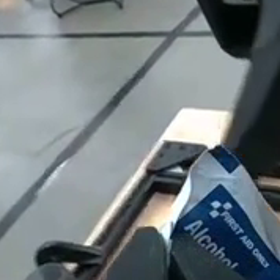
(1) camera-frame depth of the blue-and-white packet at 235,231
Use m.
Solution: 0.11
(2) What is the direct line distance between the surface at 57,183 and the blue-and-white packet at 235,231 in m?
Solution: 2.13
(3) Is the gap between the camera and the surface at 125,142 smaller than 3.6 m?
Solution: Yes.
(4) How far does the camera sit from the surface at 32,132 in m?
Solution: 2.60
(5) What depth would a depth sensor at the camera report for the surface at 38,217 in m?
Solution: 2.04
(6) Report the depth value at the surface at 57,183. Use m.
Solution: 2.21
